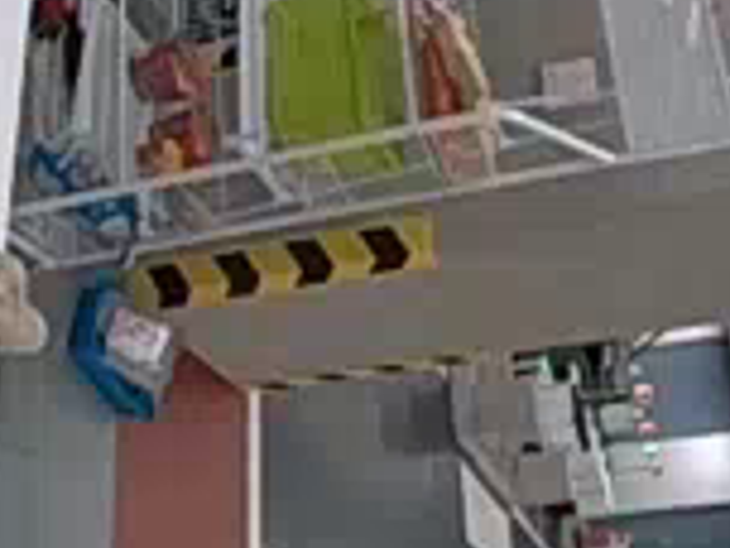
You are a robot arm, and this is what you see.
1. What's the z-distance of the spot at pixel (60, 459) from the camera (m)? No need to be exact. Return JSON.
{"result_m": 2.3}
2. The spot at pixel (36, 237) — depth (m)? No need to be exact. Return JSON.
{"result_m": 2.1}
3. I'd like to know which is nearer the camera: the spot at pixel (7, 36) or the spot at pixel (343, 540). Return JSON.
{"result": "spot at pixel (7, 36)"}
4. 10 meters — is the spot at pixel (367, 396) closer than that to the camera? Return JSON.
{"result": true}
